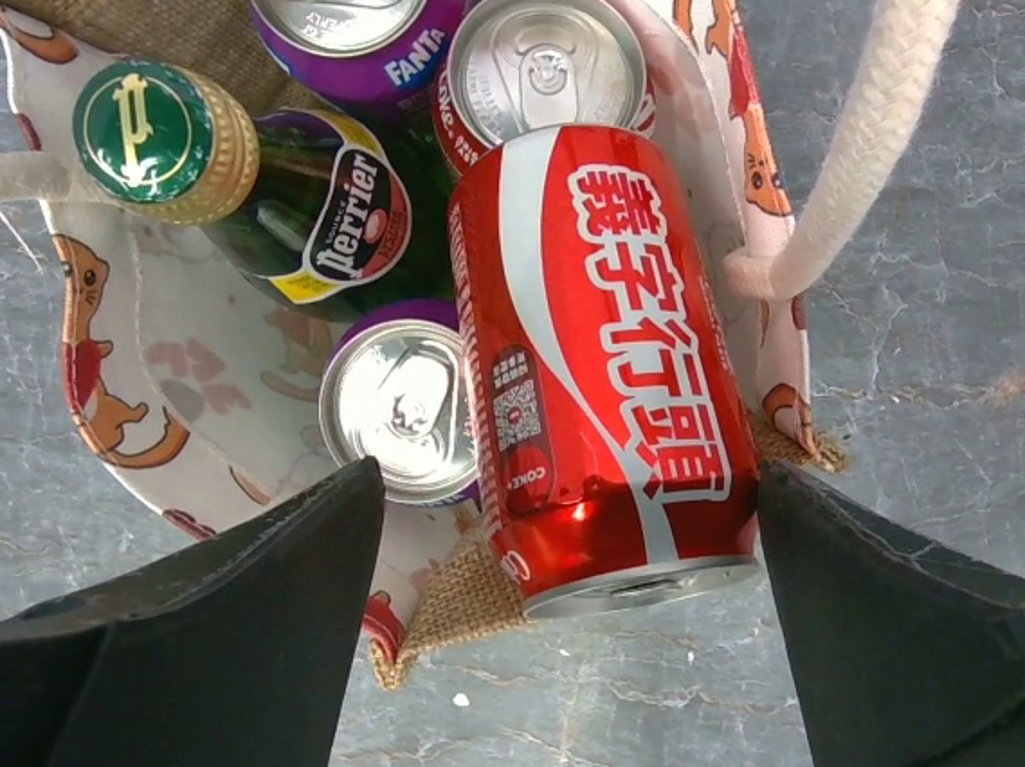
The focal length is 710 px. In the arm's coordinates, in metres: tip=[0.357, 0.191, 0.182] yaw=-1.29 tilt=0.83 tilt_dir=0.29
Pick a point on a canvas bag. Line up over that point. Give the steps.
Canvas bag: pixel (451, 598)
Spot straight below the gripper: (567, 483)
Offset right in the image ~ -0.032 m
Offset up in the image ~ -0.038 m
Image right, in the arm's axes = (cos(yaw), sin(yaw)) = (cos(-1.29), sin(-1.29)) = (0.277, -0.961)
Image up, in the arm's axes = (-sin(yaw), cos(yaw)) = (0.961, 0.277)
Move = offset right * image right + offset up * image up = -0.032 * (0.277, -0.961) + (-0.038) * (0.961, 0.277) = (-0.045, 0.020) m
Goal = tip + move = (0.357, 0.191) + (-0.045, 0.020) = (0.312, 0.211) m
Distance to move = sqrt((-0.045)**2 + 0.020**2) = 0.049 m
Lined up to begin with (within 0.02 m)? 0.049 >= 0.02, so no
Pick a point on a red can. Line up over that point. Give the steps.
Red can: pixel (618, 454)
Spot straight below the gripper: (567, 483)
Offset right in the image ~ 0.010 m
Offset up in the image ~ 0.007 m
Image right, in the arm's axes = (cos(yaw), sin(yaw)) = (cos(-1.29), sin(-1.29)) = (0.277, -0.961)
Image up, in the arm's axes = (-sin(yaw), cos(yaw)) = (0.961, 0.277)
Move = offset right * image right + offset up * image up = 0.010 * (0.277, -0.961) + 0.007 * (0.961, 0.277) = (0.009, -0.008) m
Goal = tip + move = (0.357, 0.191) + (0.009, -0.008) = (0.366, 0.183) m
Distance to move = sqrt(0.009**2 + (-0.008)**2) = 0.012 m
Lined up to begin with (within 0.02 m)? 0.012 < 0.02, so yes
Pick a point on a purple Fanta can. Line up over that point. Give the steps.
Purple Fanta can: pixel (362, 36)
Spot straight below the gripper: (567, 483)
Offset right in the image ~ -0.058 m
Offset up in the image ~ 0.114 m
Image right, in the arm's axes = (cos(yaw), sin(yaw)) = (cos(-1.29), sin(-1.29)) = (0.277, -0.961)
Image up, in the arm's axes = (-sin(yaw), cos(yaw)) = (0.961, 0.277)
Move = offset right * image right + offset up * image up = -0.058 * (0.277, -0.961) + 0.114 * (0.961, 0.277) = (0.093, 0.087) m
Goal = tip + move = (0.357, 0.191) + (0.093, 0.087) = (0.450, 0.278) m
Distance to move = sqrt(0.093**2 + 0.087**2) = 0.127 m
Lined up to begin with (within 0.02 m)? 0.127 >= 0.02, so no
